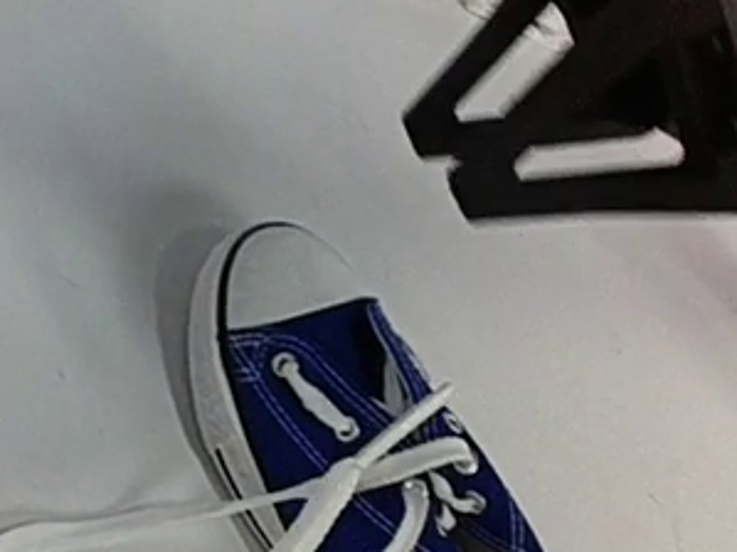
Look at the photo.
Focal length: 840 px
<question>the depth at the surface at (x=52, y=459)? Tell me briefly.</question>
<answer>Close to 11.4 in.</answer>
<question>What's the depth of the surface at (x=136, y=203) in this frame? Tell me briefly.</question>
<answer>Its depth is about 15.0 in.</answer>
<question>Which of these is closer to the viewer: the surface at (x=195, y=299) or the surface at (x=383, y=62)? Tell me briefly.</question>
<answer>It's the surface at (x=195, y=299).</answer>
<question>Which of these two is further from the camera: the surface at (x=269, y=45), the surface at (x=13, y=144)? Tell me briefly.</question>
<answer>I think the surface at (x=269, y=45).</answer>
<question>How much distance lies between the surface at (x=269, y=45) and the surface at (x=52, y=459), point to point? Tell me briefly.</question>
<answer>Close to 11.9 in.</answer>
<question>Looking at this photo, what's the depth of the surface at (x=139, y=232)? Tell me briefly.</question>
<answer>I'd say 14.5 in.</answer>
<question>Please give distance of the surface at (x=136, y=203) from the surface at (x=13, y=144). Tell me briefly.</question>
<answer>I'd say 2.6 in.</answer>
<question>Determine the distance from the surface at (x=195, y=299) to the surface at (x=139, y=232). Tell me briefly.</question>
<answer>Estimated: 2.2 in.</answer>
